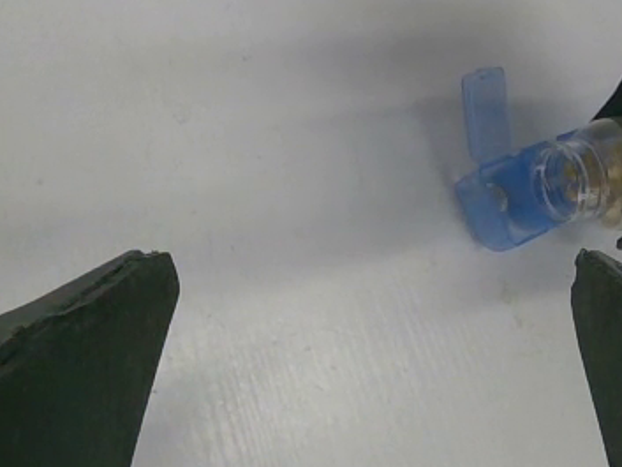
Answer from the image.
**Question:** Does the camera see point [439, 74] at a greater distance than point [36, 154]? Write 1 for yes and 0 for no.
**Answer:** 1

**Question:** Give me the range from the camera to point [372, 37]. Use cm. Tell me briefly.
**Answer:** Close to 32.0 centimetres.

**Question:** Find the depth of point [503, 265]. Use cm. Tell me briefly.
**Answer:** Approximately 31.7 centimetres.

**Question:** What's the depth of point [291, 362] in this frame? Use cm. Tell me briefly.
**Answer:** 25.7 centimetres, roughly.

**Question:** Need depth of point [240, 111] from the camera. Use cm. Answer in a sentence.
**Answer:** Its depth is about 27.7 centimetres.

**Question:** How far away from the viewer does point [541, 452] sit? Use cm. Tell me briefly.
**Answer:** 29.7 centimetres, roughly.

